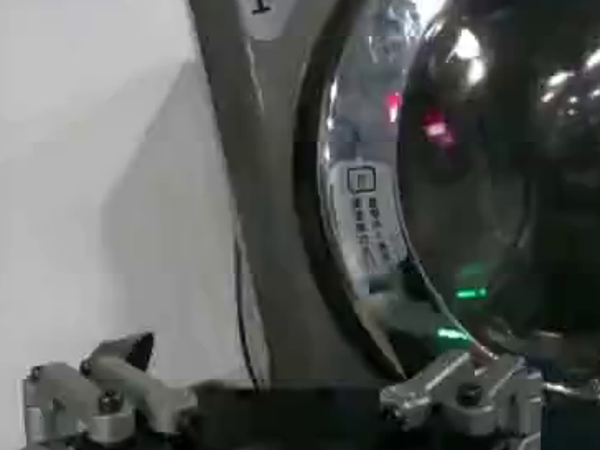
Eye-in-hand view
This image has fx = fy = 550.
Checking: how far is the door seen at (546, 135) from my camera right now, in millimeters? 598 millimeters.
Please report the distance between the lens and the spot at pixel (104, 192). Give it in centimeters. 129 centimeters.
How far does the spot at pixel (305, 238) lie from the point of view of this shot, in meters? 0.53 meters.
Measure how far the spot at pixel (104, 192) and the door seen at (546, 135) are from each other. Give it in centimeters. 101 centimeters.
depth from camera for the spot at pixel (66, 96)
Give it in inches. 51 inches.
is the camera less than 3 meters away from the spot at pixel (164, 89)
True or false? True.
